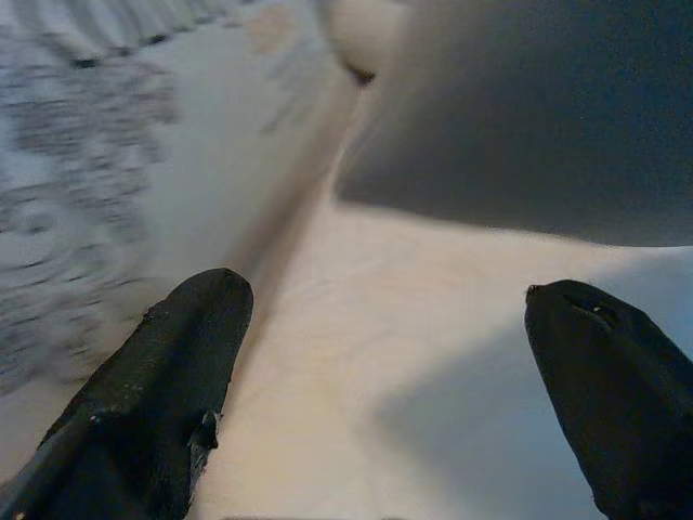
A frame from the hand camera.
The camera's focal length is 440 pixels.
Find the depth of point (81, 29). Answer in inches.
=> 13.3 inches
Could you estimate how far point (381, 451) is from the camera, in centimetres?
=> 32.4 centimetres
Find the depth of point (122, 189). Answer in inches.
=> 13.1 inches
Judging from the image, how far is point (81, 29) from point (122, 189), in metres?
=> 0.127 metres
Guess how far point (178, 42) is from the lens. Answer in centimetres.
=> 42.8 centimetres
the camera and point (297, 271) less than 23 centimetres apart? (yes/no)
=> No
